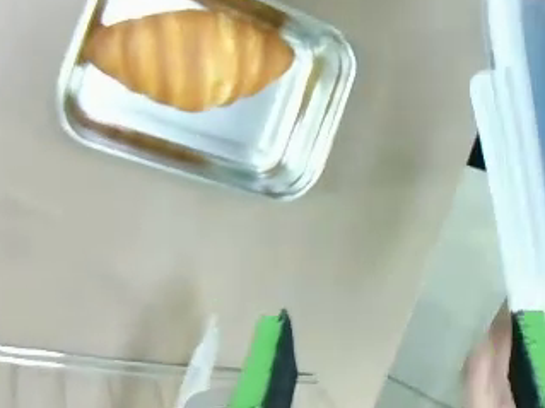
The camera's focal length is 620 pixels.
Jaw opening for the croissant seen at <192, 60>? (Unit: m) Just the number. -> 0.066
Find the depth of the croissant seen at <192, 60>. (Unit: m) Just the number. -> 0.390
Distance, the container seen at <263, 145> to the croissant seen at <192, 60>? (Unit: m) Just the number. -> 0.103
